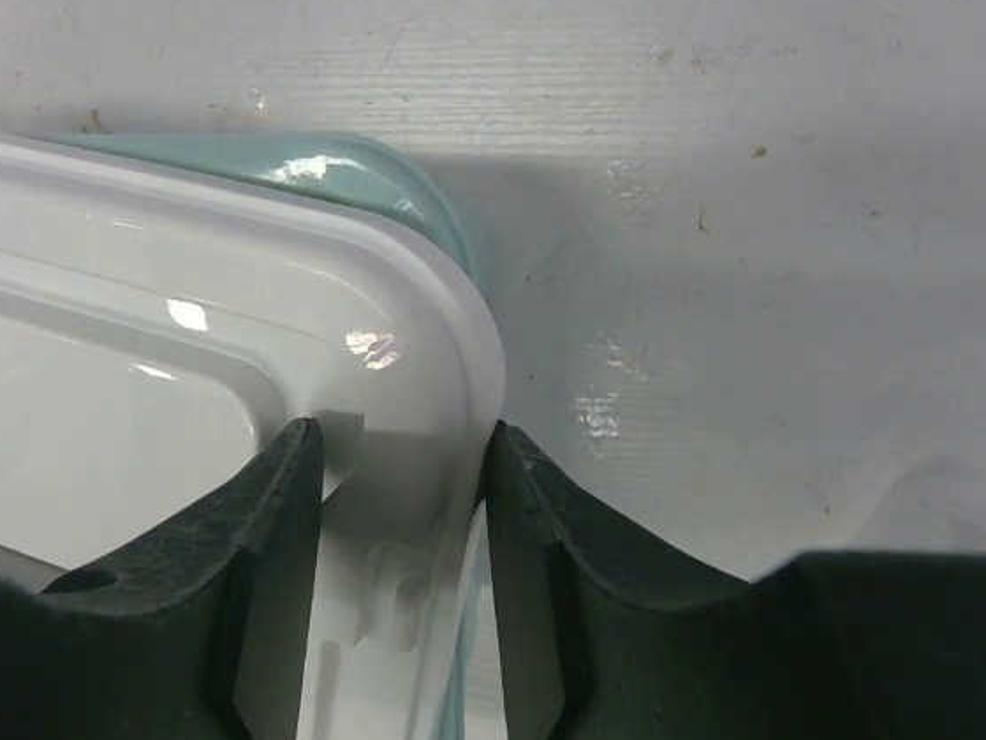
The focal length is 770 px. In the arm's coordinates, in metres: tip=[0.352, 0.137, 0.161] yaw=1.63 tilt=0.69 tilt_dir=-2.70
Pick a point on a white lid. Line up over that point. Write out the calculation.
White lid: pixel (11, 328)
Going straight down, the gripper lands at: (403, 434)
Error right in the image ≈ -0.088 m
Error up in the image ≈ 0.016 m
Image right, in the arm's axes = (cos(yaw), sin(yaw)) = (cos(1.63), sin(1.63)) = (-0.059, 0.998)
Image up, in the arm's axes = (-sin(yaw), cos(yaw)) = (-0.998, -0.059)
Move = error right × image right + error up × image up = -0.088 × (-0.059, 0.998) + 0.016 × (-0.998, -0.059) = (-0.011, -0.089) m
New position = tip + move = (0.352, 0.137) + (-0.011, -0.089) = (0.341, 0.048) m
Distance to move = √((-0.011)² + (-0.089)²) = 0.090 m
Already lined up (within 0.02 m)? 0.090 ≥ 0.02, so no
